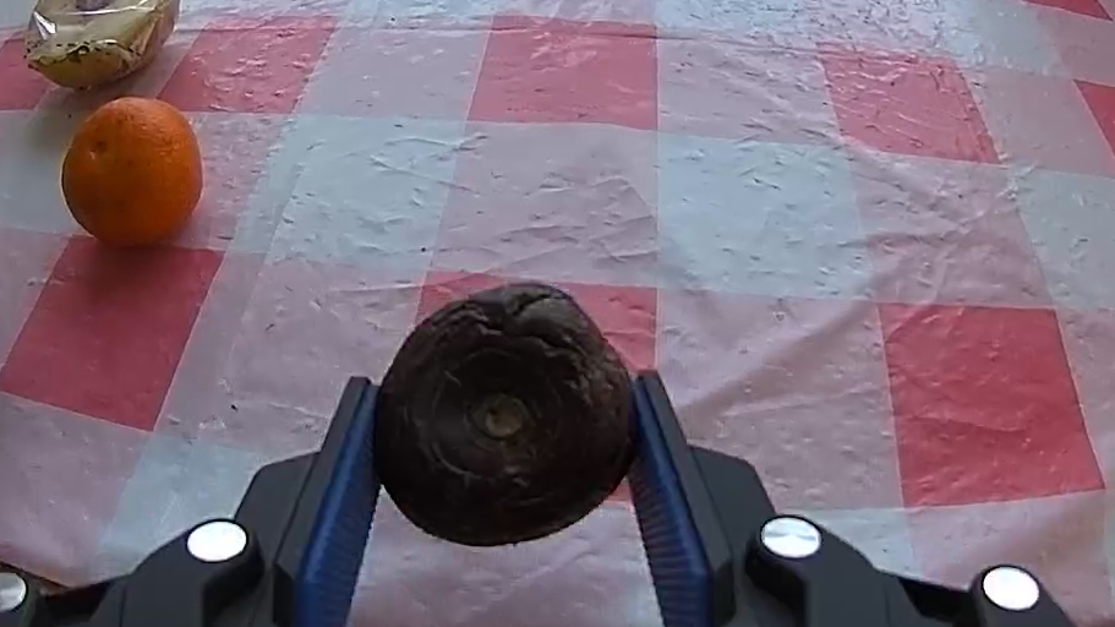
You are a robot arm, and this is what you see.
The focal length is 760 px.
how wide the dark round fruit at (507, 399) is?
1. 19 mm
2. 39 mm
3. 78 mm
2
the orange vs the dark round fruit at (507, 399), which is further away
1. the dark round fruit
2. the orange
2
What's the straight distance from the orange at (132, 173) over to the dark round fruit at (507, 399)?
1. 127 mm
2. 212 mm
1
